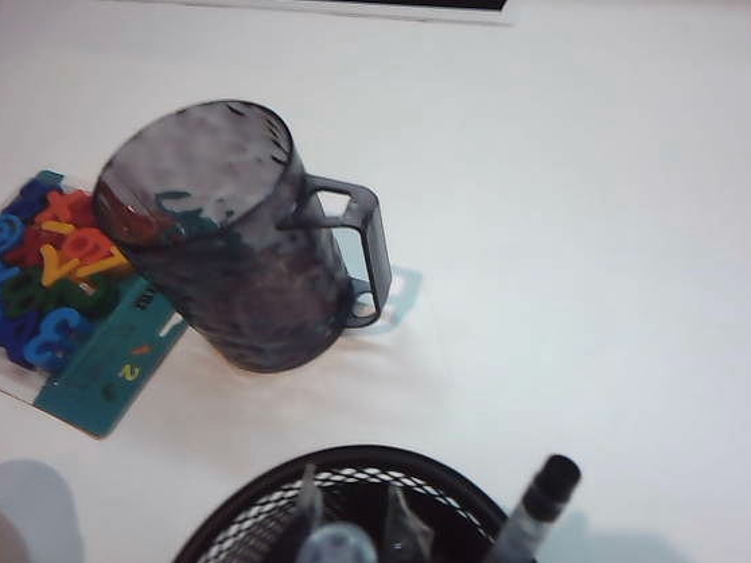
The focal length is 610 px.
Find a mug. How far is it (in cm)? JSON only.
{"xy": [207, 201], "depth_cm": 27.8}
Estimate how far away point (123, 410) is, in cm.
28.1
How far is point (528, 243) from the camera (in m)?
0.298
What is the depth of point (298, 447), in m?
0.257
